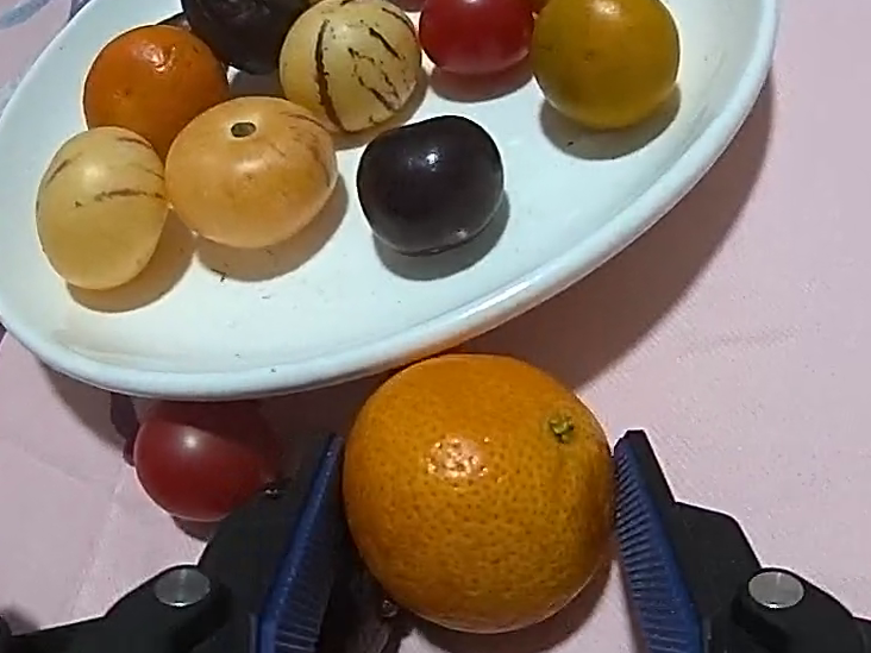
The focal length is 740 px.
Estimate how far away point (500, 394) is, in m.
0.113
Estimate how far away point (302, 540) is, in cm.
9.1
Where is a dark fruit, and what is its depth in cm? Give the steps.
Position in the image: (434, 176)
Endpoints: (360, 206), (502, 165)
Apparent size = sqrt((502 - 360)^2 + (206 - 165)^2) = 148 px
Actual size ≈ 3.3 cm
Distance = focal length * actual size / apparent size = 740 * 3.3 / 148 = 16.5 cm
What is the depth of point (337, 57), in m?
0.187
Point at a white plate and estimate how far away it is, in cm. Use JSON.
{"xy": [315, 309], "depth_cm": 17.2}
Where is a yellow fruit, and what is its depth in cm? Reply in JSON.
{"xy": [475, 487], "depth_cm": 10.4}
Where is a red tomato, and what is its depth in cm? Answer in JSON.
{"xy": [475, 20], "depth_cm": 19.1}
